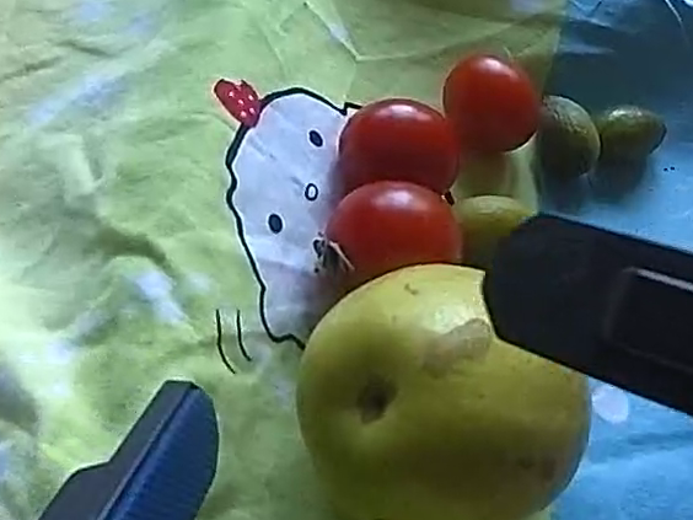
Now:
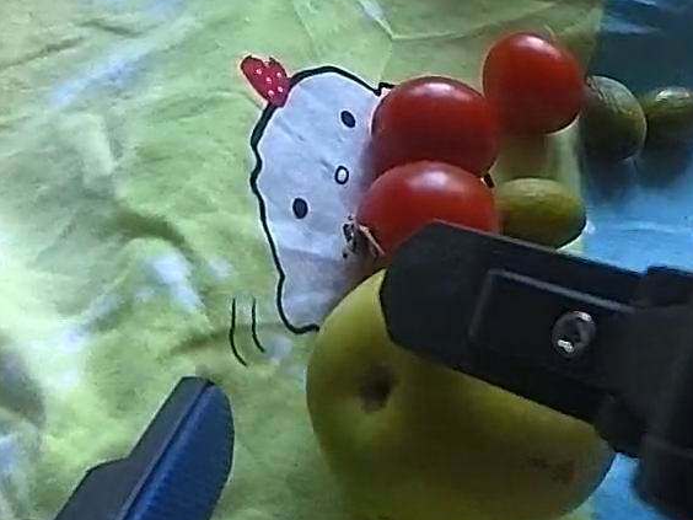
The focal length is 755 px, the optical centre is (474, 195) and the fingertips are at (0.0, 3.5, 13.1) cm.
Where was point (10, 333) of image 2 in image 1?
out of view
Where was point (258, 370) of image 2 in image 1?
[245, 378]
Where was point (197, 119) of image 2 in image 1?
[173, 141]
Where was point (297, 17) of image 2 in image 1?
[267, 41]
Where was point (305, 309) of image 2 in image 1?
[285, 319]
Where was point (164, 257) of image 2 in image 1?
[146, 274]
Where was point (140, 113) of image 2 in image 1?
[118, 134]
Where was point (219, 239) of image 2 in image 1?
[199, 255]
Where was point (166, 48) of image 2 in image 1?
[141, 70]
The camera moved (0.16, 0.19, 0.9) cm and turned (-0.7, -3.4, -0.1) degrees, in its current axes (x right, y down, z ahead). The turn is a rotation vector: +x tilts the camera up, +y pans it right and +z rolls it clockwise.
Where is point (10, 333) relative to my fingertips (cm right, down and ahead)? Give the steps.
Same point in image 1: out of view, so can't triangulate
Estimated depth ≈ 11.3 cm
Right of the camera ≈ -8.2 cm
Down from the camera ≈ 2.4 cm
Offset = (right, down, depth) - fingertips = (-8.2, 2.4, 11.3) - (0.0, 3.5, 13.1) = (-8.2, -1.1, -1.8) cm
Between the fingers? no
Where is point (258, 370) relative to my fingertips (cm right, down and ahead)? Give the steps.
Same point in image 1: (245, 378)
Lens distortion: too large to triangulate
Estimated depth ≈ 13.0 cm
Right of the camera ≈ -3.9 cm
Down from the camera ≈ 3.2 cm
Offset = (right, down, depth) - fingertips = (-3.9, 3.2, 13.0) - (0.0, 3.5, 13.1) = (-3.9, -0.3, -0.1) cm
Between the fingers? maybe
